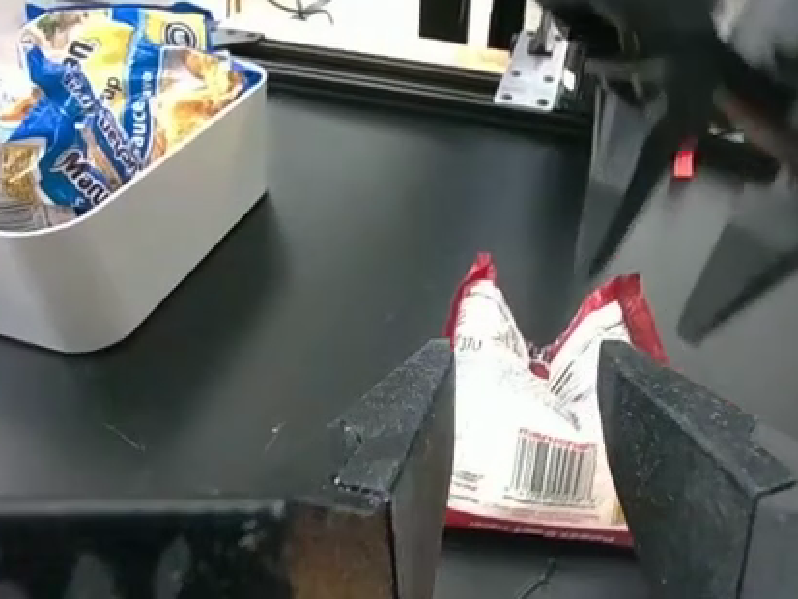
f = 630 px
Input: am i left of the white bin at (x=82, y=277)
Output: No.
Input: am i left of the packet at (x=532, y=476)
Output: Yes.
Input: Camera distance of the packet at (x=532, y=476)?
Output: 230 millimeters.
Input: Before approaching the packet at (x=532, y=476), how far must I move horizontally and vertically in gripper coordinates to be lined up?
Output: Right 12 millimeters, down 99 millimeters.
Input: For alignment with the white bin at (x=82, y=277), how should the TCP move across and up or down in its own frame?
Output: Left 185 millimeters, down 48 millimeters.
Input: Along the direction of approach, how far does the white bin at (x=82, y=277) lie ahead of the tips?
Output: 161 millimeters.
